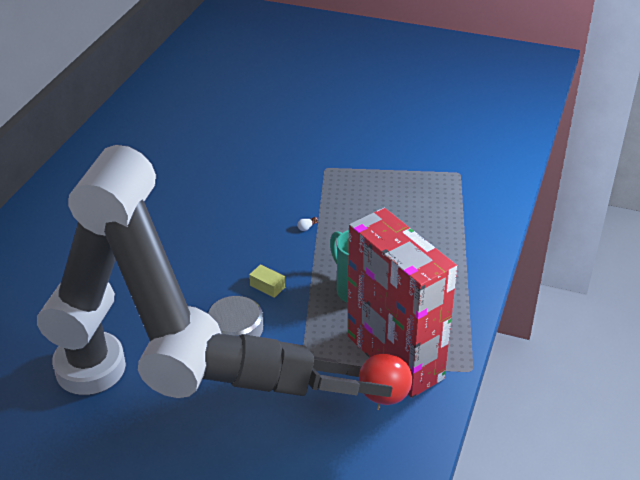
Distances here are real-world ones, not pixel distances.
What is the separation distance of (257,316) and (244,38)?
92.7cm

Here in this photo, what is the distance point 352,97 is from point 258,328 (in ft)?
2.30

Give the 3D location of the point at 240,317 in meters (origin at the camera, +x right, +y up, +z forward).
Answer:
(-0.119, -0.116, 1.428)

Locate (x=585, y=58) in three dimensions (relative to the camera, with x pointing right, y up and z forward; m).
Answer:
(0.659, 0.451, 2.370)

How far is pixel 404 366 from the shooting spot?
122.9 centimetres

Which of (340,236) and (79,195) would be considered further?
(340,236)

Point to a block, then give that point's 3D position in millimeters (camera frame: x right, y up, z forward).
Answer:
(267, 281), at (-83, -65, 1504)

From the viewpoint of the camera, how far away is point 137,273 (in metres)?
1.13

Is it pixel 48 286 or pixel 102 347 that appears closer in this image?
pixel 102 347

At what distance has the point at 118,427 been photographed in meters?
1.32

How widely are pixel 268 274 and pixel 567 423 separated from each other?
126.6cm

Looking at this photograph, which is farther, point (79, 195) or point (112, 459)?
point (112, 459)

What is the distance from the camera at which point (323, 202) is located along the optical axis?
1696 millimetres

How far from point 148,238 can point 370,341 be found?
0.40m

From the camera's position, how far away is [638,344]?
8.788ft

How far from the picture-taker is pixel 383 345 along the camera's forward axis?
1358mm

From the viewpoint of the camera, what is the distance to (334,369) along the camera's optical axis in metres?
1.26

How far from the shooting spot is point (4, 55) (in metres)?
3.96
